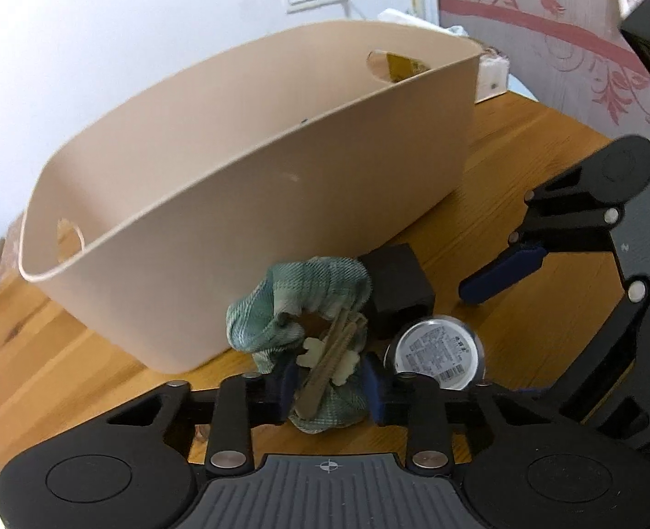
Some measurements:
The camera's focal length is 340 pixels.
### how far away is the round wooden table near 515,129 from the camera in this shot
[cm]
Somewhere near 31.0 cm.

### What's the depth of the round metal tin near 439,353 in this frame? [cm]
Close to 15.9 cm.

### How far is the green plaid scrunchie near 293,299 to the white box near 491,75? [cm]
~37.9 cm

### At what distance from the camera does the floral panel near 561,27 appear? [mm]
467 mm or so.

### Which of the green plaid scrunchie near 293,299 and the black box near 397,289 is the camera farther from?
I'd go with the black box.

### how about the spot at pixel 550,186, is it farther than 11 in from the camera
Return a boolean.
False

